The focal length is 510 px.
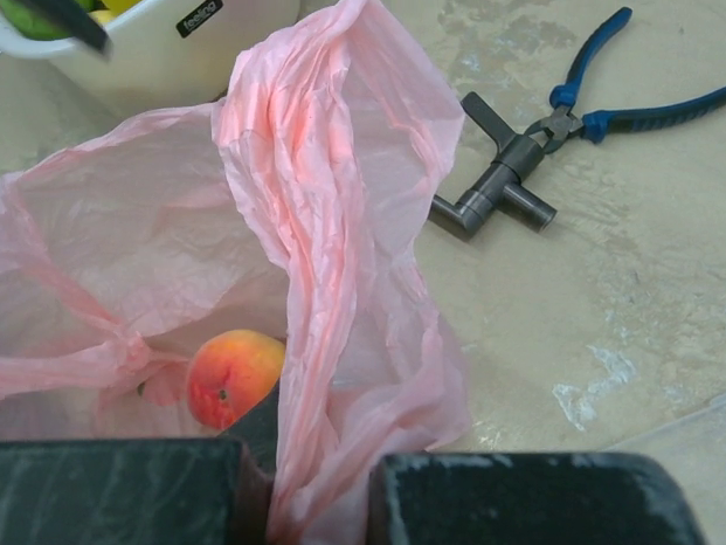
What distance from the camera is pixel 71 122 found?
537mm

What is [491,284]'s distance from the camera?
1.281 ft

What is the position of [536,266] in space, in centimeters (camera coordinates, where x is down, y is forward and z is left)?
(-0.5, 38.9, -12.8)

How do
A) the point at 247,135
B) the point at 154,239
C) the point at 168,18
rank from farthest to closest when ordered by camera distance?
the point at 168,18 > the point at 154,239 > the point at 247,135

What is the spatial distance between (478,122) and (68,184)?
29.1 centimetres

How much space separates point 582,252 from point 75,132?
51.6 cm

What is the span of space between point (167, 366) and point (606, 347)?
31.7 centimetres

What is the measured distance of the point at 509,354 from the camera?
370mm

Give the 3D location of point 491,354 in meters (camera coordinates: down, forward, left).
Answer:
(0.059, 0.372, -0.092)

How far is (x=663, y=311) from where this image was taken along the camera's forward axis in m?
0.36

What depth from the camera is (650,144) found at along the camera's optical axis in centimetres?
40.8

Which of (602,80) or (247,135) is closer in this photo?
(247,135)

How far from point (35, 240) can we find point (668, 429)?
16.03 inches

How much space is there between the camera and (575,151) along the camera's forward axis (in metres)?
0.42

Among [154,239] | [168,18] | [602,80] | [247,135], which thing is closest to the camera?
[247,135]

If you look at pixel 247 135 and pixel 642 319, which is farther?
pixel 642 319

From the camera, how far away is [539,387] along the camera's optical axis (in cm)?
35.9

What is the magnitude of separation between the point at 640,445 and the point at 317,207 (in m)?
0.33

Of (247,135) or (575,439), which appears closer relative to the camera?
(247,135)

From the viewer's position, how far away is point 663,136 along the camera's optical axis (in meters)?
0.41

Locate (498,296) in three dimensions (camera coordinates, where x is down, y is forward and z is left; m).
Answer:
(0.018, 0.386, -0.100)

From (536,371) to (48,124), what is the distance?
1.836ft

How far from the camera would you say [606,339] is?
0.36 meters
